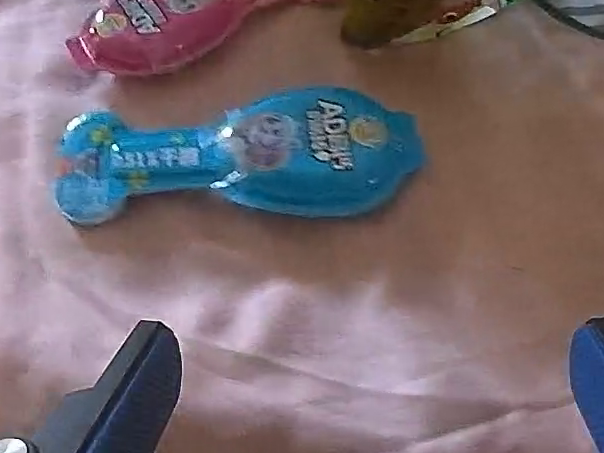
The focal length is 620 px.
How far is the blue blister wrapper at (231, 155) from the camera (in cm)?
18.7
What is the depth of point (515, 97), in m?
0.217
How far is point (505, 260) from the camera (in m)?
0.175
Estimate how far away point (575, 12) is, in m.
0.255
